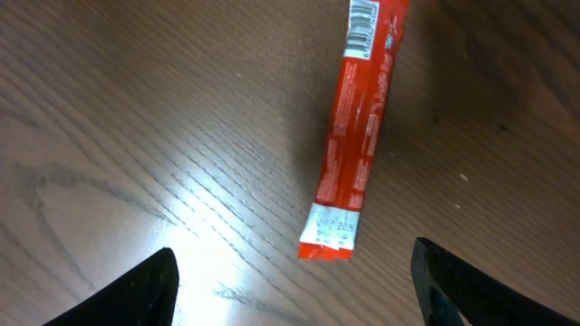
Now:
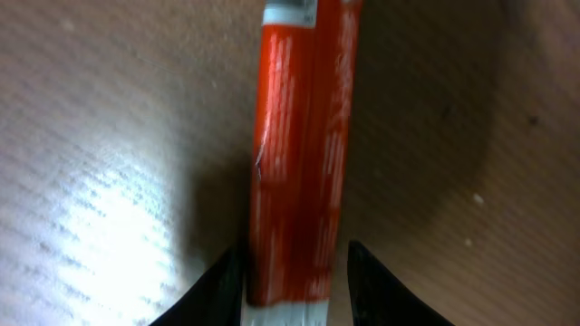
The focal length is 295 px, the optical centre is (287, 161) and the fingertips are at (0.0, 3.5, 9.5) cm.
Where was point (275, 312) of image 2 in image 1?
[329, 211]
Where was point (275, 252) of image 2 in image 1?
[335, 174]
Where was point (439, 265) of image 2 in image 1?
[437, 220]
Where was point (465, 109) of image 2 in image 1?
[451, 119]
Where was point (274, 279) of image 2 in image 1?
[331, 190]
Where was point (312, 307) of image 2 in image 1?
[349, 213]
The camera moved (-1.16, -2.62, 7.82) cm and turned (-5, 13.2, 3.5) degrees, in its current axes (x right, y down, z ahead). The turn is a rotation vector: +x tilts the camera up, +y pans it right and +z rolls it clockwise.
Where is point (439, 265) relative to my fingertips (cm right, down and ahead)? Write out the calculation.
Match in image 1: (437, 220)
Lens distortion: small
With the camera's turn undone = (437, 220) rotated by (5, -13.2, -3.5) degrees = (360, 183)
Disparity in y = 183 - 265 = -82 px
Pixels from centre = 183 - 161 = 22 px
Depth = (focal length · move down - pixels from centre · move ahead) / disparity = (295 · (-2.62) - 22 · 7.82) / (-82) = (-772.9 - 172.04) / (-82) = -944.94 / (-82) = 11.5 cm
Right of the camera = (x - centre x) · depth / focal length = (439 - 287) · 11.5 / 295 = 5.9 cm
Down from the camera = (y - centre y) · depth / focal length = (265 - 161) · 11.5 / 295 = 4.1 cm
From the fingertips = (right, down, depth) - fingertips = (5.9, 4.1, 11.5) - (0.0, 3.5, 9.5) = (5.9, 0.6, 2.0) cm
If I closed now, would that point be between the fingertips? no
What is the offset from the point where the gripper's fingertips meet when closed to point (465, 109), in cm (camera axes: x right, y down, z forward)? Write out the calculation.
Match in image 1: (451, 119)
Lens distortion: small
With the camera's turn undone = (451, 119) rotated by (5, -13.2, -3.5) degrees = (369, 90)
Disparity in x = 369 - 465 = -96 px
Pixels from centre = 369 - 287 = 82 px
Depth = (focal length · move right - pixels from centre · move ahead) / disparity = (295 · (-1.16) - 82 · 7.82) / (-96) = (-342.2 - 641.24) / (-96) = -983.44 / (-96) = 10.2 cm
Right of the camera = (x - centre x) · depth / focal length = (465 - 287) · 10.2 / 295 = 6.2 cm
Down from the camera = (y - centre y) · depth / focal length = (109 - 161) · 10.2 / 295 = -1.8 cm
From the fingertips = (right, down, depth) - fingertips = (6.2, -1.8, 10.2) - (0.0, 3.5, 9.5) = (6.2, -5.3, 0.7) cm
If I closed now, would that point be between the fingertips? no
